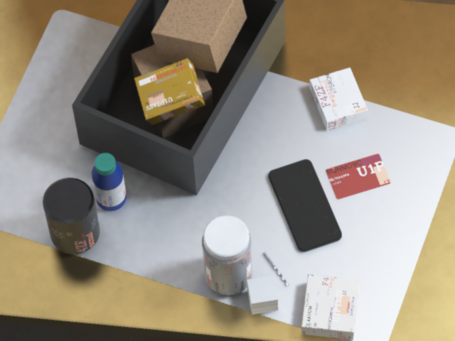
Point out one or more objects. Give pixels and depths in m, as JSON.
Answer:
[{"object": "bottle", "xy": [108, 182], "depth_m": 3.043}]

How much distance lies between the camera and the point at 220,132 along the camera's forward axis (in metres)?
3.105

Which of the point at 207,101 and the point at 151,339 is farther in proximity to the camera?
the point at 151,339

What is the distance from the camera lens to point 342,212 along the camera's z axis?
10.185ft

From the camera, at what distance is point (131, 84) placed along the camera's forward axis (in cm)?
321.4

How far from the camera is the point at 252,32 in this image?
10.668ft

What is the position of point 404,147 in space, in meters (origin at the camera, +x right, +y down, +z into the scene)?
(0.266, -0.035, 3.152)

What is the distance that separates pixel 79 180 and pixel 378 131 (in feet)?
1.544

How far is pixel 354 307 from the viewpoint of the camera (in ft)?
9.844

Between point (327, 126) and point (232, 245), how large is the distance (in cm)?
31.3

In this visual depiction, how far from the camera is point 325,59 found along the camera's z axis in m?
3.230

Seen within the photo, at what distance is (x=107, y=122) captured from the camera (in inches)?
120.35

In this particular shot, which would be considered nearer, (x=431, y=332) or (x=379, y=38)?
(x=431, y=332)

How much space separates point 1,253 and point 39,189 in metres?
0.117

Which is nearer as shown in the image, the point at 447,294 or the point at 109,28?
the point at 447,294

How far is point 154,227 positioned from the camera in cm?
310.2

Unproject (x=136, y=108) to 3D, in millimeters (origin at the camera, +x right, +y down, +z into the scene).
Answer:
(-139, -95, 3194)
